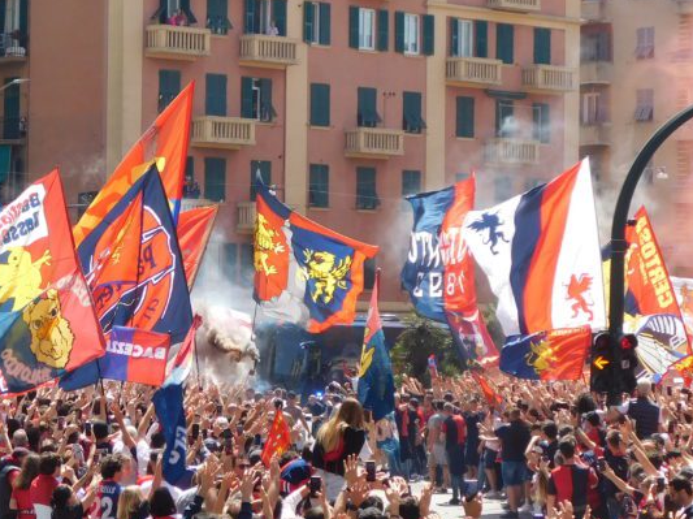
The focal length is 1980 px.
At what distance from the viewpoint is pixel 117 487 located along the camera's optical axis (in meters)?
15.8

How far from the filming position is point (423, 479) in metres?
34.0

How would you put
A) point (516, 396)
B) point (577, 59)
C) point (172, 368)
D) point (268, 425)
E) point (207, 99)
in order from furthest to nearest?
point (577, 59) > point (207, 99) > point (516, 396) > point (268, 425) > point (172, 368)

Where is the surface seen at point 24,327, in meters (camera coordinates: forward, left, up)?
(19.91, 3.25, -0.68)

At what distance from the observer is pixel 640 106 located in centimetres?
7268

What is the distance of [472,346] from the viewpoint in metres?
28.0

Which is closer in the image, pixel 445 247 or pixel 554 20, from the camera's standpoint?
pixel 445 247

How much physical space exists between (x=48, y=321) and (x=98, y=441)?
1.59 meters

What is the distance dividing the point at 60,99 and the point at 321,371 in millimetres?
11894

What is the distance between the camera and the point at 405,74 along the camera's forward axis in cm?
6370

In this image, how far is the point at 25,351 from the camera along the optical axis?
19942 millimetres

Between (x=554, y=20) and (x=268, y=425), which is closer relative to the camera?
(x=268, y=425)

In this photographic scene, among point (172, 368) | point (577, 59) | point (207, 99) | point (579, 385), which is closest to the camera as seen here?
point (172, 368)

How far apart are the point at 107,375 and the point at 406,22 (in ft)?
151

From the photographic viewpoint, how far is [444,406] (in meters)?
31.3

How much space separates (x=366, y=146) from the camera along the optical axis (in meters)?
61.9

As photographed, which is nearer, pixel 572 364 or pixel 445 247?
pixel 572 364

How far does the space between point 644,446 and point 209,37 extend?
1622 inches

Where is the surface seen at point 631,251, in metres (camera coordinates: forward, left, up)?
(26.70, -3.82, 0.10)

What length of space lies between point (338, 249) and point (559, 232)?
7.67 meters

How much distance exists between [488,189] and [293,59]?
365 inches

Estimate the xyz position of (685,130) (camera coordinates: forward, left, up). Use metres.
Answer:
(66.56, -11.33, 4.30)

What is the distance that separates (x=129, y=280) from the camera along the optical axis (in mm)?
18947
